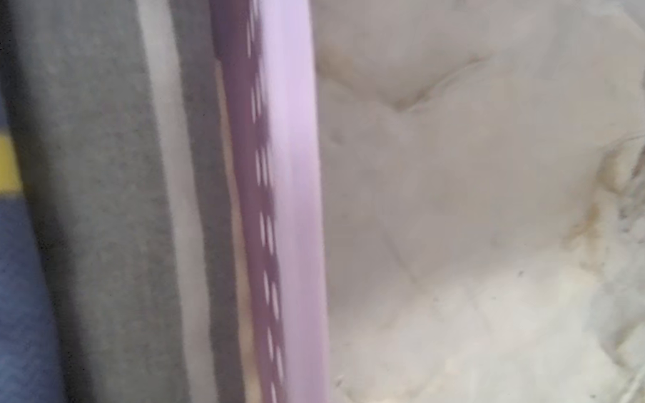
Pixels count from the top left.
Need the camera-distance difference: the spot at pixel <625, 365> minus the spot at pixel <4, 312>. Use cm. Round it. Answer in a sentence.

The gap is 9 cm.

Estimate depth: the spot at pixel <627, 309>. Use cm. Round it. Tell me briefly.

About 16 cm from the camera.

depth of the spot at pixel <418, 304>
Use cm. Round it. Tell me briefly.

Depth: 15 cm.

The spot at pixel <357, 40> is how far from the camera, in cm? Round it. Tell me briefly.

About 15 cm from the camera.

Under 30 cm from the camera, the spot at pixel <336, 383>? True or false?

true

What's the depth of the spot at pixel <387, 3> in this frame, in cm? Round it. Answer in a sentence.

It's about 15 cm away.

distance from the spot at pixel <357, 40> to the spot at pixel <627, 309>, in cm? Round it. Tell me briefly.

Approximately 12 cm.

